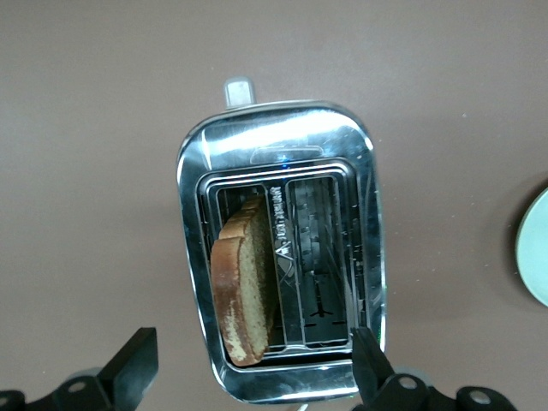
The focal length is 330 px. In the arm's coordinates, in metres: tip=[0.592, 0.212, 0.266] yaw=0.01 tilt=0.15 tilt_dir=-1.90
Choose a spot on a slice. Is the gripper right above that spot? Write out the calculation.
Slice: at (242, 259)
Where the gripper would land: (270, 256)
Gap right in the picture ≈ -0.016 m
Gap up in the picture ≈ 0.012 m
Picture right, in the arm's axes = (cos(yaw), sin(yaw)) = (cos(0.01), sin(0.01)) = (1.000, 0.010)
Picture up, in the arm's axes = (-sin(yaw), cos(yaw)) = (-0.010, 1.000)
Move = gap right · picture right + gap up · picture up = -0.016 · (1.000, 0.010) + 0.012 · (-0.010, 1.000) = (-0.016, 0.012) m
Goal = tip + move = (0.592, 0.212) + (-0.016, 0.012) = (0.576, 0.224) m
Distance to move = √((-0.016)² + 0.012²) = 0.02000 m
Lined up (within 0.02 m)? 0.02000 ≥ 0.02, so no
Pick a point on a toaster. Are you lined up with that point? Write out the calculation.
Toaster: at (301, 154)
Where the gripper would land: (270, 256)
Gap right in the picture ≈ 0.026 m
Gap up in the picture ≈ 0.082 m
Picture right, in the arm's axes = (cos(yaw), sin(yaw)) = (cos(0.01), sin(0.01)) = (1.000, 0.010)
Picture up, in the arm's axes = (-sin(yaw), cos(yaw)) = (-0.010, 1.000)
Move = gap right · picture right + gap up · picture up = 0.026 · (1.000, 0.010) + 0.082 · (-0.010, 1.000) = (0.025, 0.082) m
Goal = tip + move = (0.592, 0.212) + (0.025, 0.082) = (0.617, 0.294) m
Distance to move = √(0.025² + 0.082²) = 0.086 m
Lined up (within 0.02 m)? 0.086 ≥ 0.02, so no
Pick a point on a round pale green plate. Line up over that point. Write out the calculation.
Round pale green plate: at (532, 243)
Where the gripper would land: (270, 256)
Gap right in the picture ≈ 0.324 m
Gap up in the picture ≈ -0.045 m (measured parallel to the ground, though from here the point appears above the landing spot)
Picture right, in the arm's axes = (cos(yaw), sin(yaw)) = (cos(0.01), sin(0.01)) = (1.000, 0.010)
Picture up, in the arm's axes = (-sin(yaw), cos(yaw)) = (-0.010, 1.000)
Move = gap right · picture right + gap up · picture up = 0.324 · (1.000, 0.010) + (-0.045) · (-0.010, 1.000) = (0.324, -0.042) m
Goal = tip + move = (0.592, 0.212) + (0.324, -0.042) = (0.916, 0.170) m
Distance to move = √(0.324² + (-0.042)²) = 0.327 m
Lined up before moving (within 0.02 m)? 0.327 ≥ 0.02, so no
